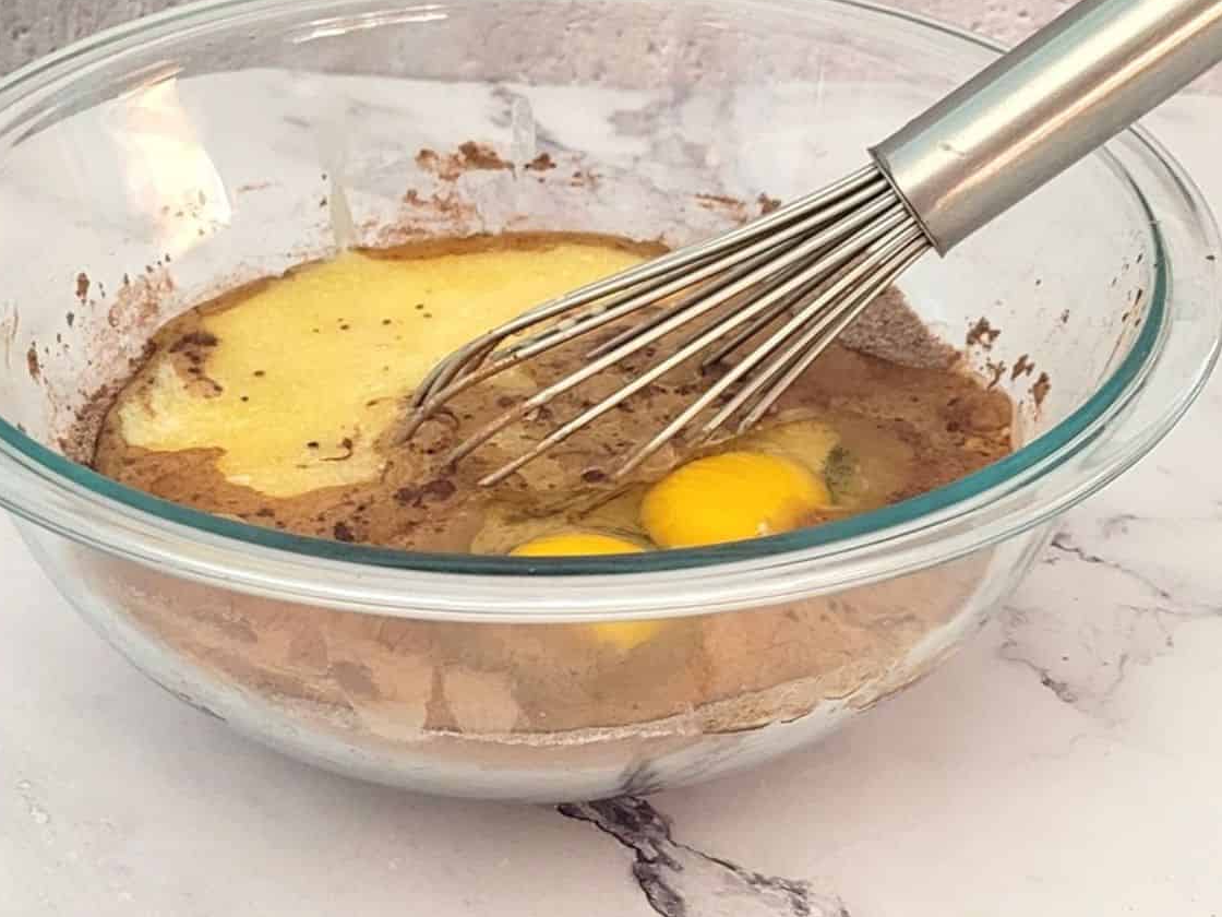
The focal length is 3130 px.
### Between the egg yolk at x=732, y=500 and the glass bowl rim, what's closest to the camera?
Of the egg yolk at x=732, y=500 and the glass bowl rim, the one in front from the camera's view is the glass bowl rim.

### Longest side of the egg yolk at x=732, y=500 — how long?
Taking its longest dimension, the egg yolk at x=732, y=500 measures about 0.036 meters.

